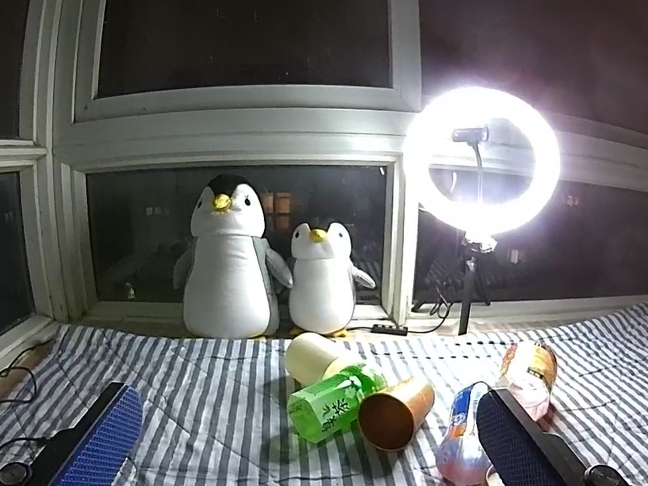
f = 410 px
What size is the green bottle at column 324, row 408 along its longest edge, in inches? about 5.0 inches
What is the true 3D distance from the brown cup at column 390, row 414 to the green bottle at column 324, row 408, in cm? about 7.8 centimetres
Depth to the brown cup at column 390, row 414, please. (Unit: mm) about 443 millimetres
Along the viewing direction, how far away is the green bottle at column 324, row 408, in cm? about 44.0 centimetres
